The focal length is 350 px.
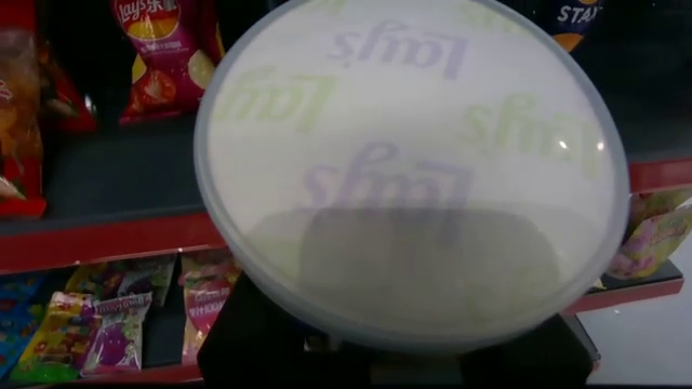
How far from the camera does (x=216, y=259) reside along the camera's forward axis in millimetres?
761

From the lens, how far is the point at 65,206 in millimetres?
367

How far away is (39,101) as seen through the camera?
0.414 m

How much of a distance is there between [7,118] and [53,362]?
0.509 meters

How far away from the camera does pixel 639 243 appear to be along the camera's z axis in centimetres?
70.5

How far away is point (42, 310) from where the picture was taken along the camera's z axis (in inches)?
27.95

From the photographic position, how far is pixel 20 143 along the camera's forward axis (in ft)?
1.240

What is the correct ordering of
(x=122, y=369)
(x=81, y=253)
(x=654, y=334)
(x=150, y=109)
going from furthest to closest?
1. (x=654, y=334)
2. (x=122, y=369)
3. (x=150, y=109)
4. (x=81, y=253)

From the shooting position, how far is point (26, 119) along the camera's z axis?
392 mm

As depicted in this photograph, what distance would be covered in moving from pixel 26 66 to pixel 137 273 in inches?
18.89

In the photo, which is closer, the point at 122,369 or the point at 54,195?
the point at 54,195

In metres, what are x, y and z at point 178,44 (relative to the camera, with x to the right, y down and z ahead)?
(-0.205, -0.192, 0.426)

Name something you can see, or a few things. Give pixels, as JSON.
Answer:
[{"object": "round translucent can lid", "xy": [411, 172]}]

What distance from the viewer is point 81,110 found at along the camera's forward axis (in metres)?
0.459

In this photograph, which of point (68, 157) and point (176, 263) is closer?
point (68, 157)

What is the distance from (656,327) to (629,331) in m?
0.111

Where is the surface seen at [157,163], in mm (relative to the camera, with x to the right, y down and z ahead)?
(-222, -45, 410)

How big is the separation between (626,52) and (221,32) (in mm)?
689
